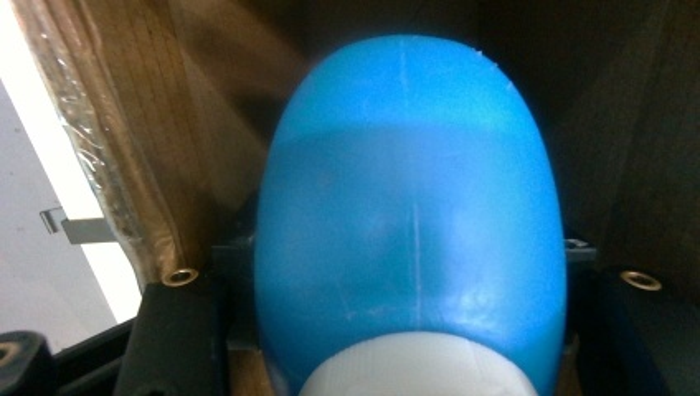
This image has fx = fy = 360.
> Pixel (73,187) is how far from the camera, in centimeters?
~26.2 centimeters.
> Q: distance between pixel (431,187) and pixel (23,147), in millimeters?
~1298 millimeters.
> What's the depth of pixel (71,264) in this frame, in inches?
~44.3 inches.
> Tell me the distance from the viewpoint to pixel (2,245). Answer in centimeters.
~111.1 centimeters.
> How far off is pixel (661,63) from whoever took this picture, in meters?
~0.074 meters.
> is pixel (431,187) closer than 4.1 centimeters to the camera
No.
